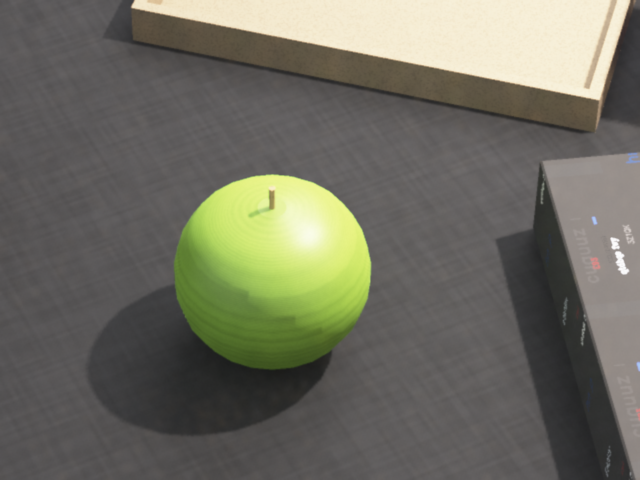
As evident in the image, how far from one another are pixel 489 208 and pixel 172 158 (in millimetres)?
136

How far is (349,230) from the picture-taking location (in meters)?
0.916

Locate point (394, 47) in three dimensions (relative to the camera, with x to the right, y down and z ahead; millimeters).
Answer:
(33, -85, 1074)

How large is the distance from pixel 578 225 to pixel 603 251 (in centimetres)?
1.6

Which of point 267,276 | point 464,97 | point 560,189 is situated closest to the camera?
point 267,276

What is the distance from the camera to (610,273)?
92.8 centimetres

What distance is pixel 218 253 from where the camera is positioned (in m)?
0.902

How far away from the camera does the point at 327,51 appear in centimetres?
105.2

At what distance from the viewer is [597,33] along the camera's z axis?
1082mm

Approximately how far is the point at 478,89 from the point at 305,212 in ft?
0.533

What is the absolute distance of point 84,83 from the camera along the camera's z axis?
1059 mm

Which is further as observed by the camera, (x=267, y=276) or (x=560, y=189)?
(x=560, y=189)

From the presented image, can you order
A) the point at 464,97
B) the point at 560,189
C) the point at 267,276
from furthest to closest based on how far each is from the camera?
the point at 464,97, the point at 560,189, the point at 267,276

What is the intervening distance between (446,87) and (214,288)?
0.192m

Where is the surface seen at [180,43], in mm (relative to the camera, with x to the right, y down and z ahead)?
(-62, -87, 1073)

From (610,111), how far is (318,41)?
0.130 m

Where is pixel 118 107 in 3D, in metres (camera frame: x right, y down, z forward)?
(-0.087, -0.057, 1.048)

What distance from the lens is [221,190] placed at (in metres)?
0.927

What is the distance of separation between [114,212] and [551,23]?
22.3cm

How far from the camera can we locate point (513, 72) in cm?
106.3

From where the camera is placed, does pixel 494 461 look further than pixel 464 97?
No

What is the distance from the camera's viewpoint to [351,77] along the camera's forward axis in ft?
3.472
